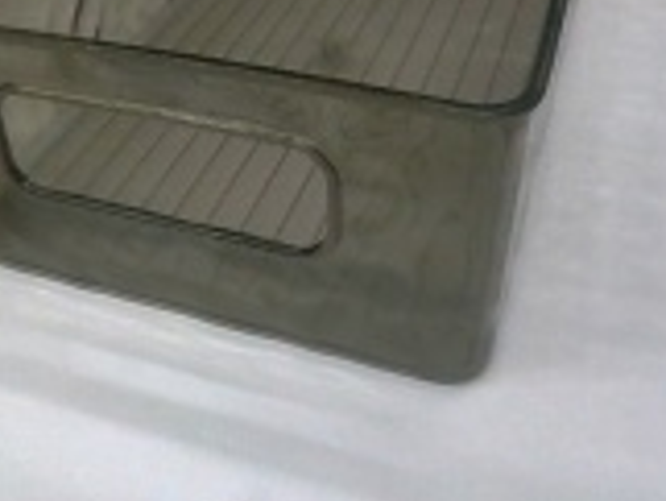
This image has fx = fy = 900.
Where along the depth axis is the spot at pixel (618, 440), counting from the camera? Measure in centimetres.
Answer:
The camera is 20.2 centimetres from the spot at pixel (618, 440).
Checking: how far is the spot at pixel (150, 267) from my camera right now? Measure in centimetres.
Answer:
The depth is 21.8 centimetres.
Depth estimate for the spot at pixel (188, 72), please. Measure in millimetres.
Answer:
172 millimetres from the camera.
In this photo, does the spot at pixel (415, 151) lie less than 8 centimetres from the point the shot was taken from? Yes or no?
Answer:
no
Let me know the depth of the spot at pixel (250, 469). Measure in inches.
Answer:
Maybe 7.7 inches.
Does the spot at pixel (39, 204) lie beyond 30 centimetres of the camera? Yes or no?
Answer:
no
